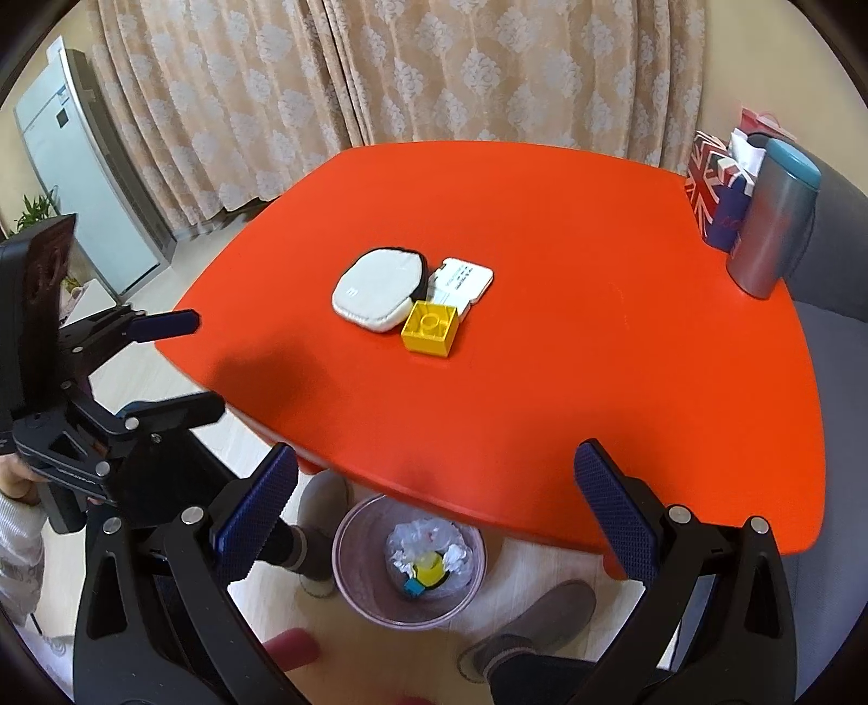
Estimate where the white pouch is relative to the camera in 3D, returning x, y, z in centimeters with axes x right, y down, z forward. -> (-4.4, -4.8, 25.9)
